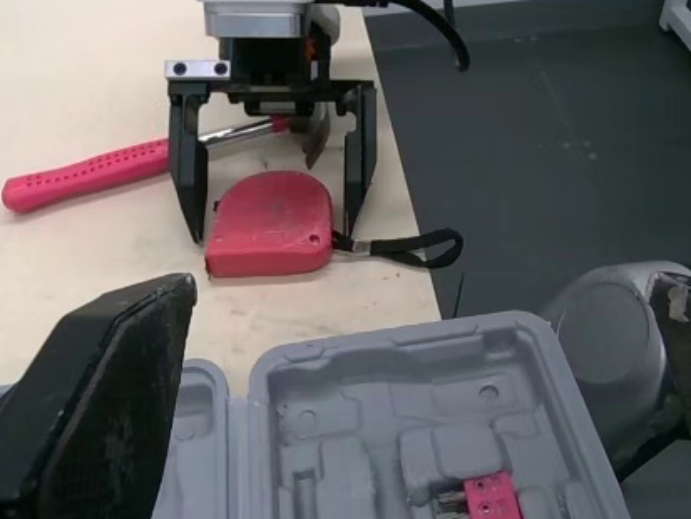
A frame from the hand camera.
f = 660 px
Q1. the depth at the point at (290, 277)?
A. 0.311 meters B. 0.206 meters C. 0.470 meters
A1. A. 0.311 meters

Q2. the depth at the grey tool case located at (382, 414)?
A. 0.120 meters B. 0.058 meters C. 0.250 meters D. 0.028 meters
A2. C. 0.250 meters

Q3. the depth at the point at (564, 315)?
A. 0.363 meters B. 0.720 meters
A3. A. 0.363 meters

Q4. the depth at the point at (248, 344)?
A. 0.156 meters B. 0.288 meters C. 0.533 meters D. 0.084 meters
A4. B. 0.288 meters

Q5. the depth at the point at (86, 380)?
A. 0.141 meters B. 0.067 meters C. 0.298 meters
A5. B. 0.067 meters

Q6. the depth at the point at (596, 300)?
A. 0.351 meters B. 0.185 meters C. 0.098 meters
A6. A. 0.351 meters

